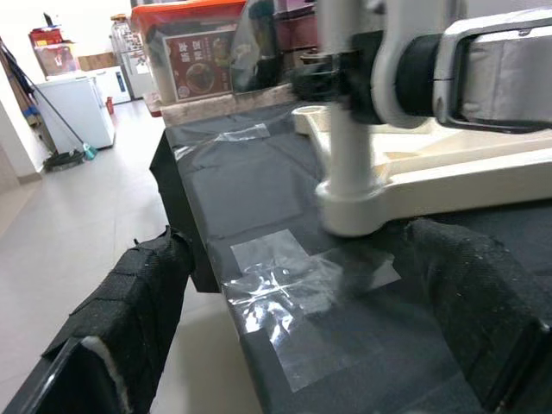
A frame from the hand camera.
### What distance is the spot at x=285, y=277 from the camera at?
A) 464 millimetres B) 257 millimetres
B)

### How much distance separates the camera from the spot at x=129, y=388?
A) 18 millimetres B) 35 millimetres C) 68 millimetres D) 9 millimetres
C)

### Which of these is closer to the viewer: the spot at x=491, y=268 or the spot at x=150, y=18?
A) the spot at x=491, y=268 B) the spot at x=150, y=18
A)

### please estimate depth for the spot at x=159, y=263
A) 131 millimetres B) 217 millimetres C) 80 millimetres
C)

